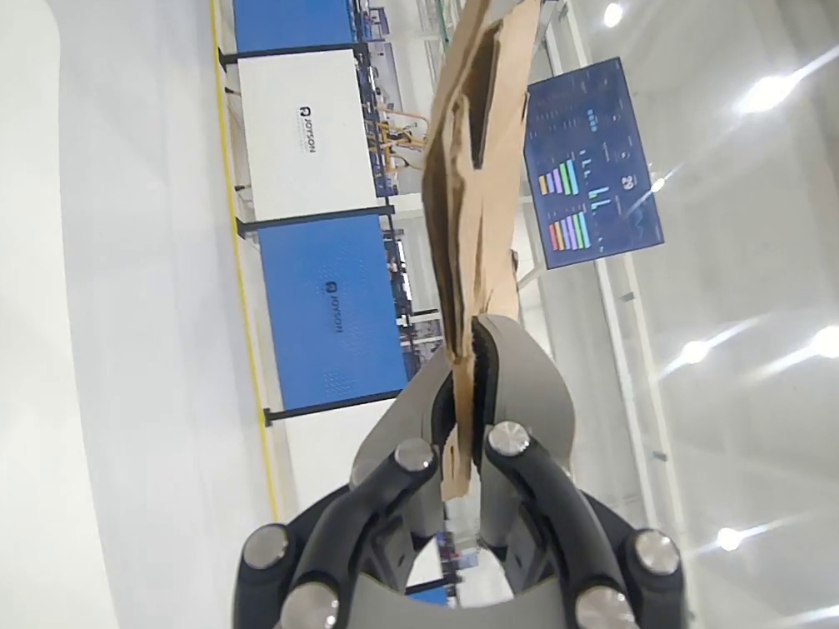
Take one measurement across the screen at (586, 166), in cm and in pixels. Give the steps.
Physical size ≈ 188.6 cm
Endpoints: (566, 72), (606, 257)
Size in pixels = √((606 - 566)² + (257 - 72)²) = 189 px
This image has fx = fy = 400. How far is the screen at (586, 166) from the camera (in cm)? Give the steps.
Distance = focal length × physical size / size in pixels = 400 × 188.6 / 189 = 399.2 cm
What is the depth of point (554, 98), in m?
3.857
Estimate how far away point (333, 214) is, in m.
3.215
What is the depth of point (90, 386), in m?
1.374
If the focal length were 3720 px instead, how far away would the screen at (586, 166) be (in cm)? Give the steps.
Distance = focal length × physical size / size in pixels = 3720 × 188.6 / 189 = 3712.1 cm
